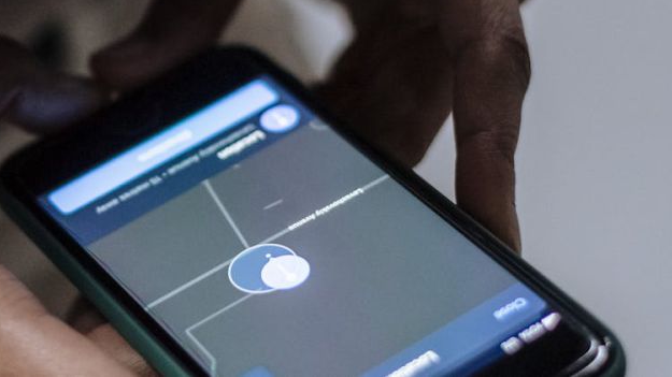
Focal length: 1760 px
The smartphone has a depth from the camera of 0.360 metres.
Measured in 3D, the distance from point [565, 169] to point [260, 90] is 0.117 metres.
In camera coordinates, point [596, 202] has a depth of 0.476 metres.
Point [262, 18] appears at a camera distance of 0.501 metres.
